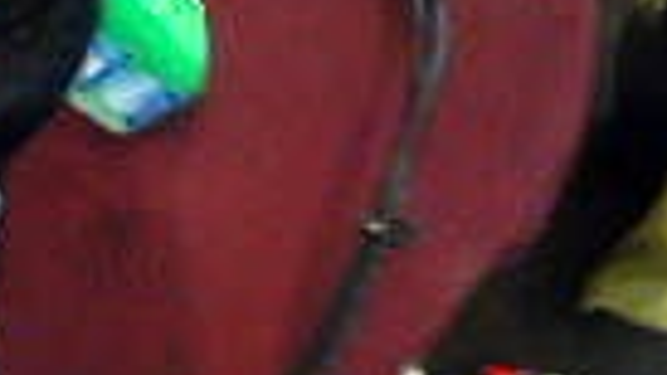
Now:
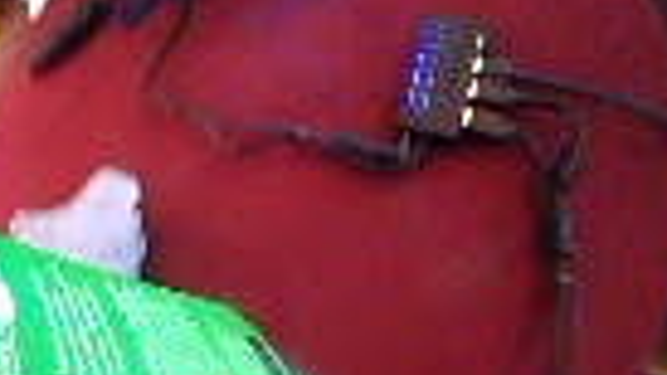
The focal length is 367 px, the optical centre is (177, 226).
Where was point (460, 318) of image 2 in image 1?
[304, 49]
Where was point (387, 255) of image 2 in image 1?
[219, 16]
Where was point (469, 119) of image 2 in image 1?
out of view
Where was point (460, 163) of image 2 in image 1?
out of view
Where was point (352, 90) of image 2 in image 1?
out of view
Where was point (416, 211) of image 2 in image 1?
out of view
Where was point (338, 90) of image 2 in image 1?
out of view
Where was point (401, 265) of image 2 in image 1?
[234, 19]
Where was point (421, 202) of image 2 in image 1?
out of view
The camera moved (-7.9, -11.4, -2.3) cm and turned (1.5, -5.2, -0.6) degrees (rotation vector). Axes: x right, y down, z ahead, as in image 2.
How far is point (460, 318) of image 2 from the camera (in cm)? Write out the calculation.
In image 1: (304, 49)
Lens distortion: too large to triangulate
Estimated depth ≈ 15.4 cm
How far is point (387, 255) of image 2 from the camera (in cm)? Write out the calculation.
In image 1: (219, 16)
Lens distortion: too large to triangulate
Estimated depth ≈ 18.6 cm
